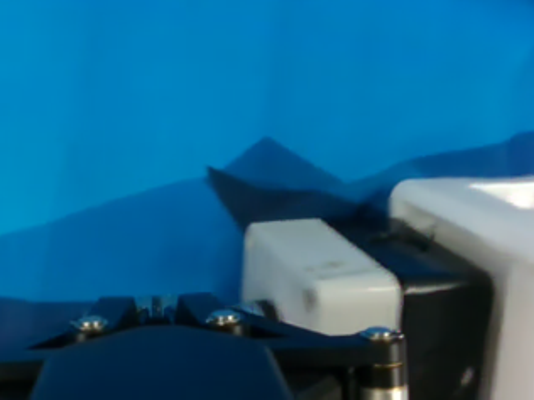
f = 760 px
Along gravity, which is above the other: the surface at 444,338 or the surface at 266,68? the surface at 444,338
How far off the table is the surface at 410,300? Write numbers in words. seven centimetres
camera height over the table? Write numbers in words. thirty centimetres
